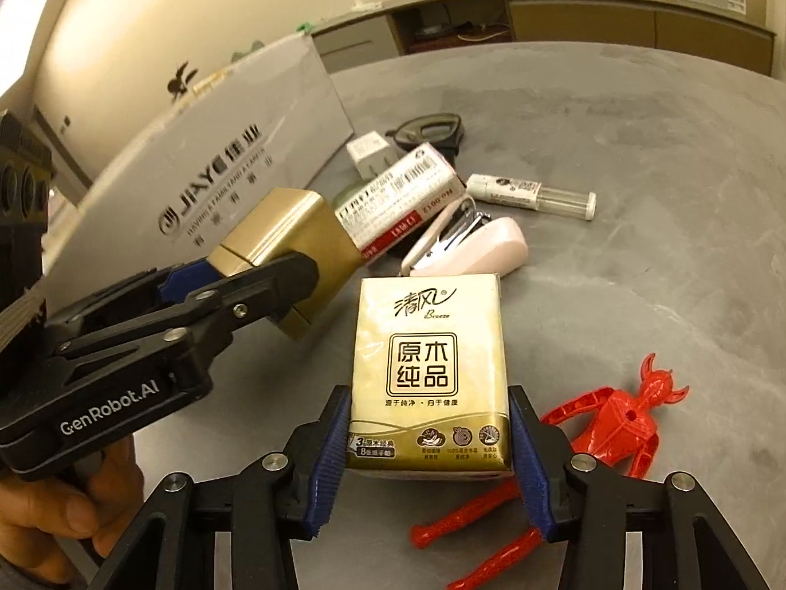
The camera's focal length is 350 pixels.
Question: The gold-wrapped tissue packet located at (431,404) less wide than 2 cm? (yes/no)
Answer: No.

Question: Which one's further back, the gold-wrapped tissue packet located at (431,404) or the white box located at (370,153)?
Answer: The white box.

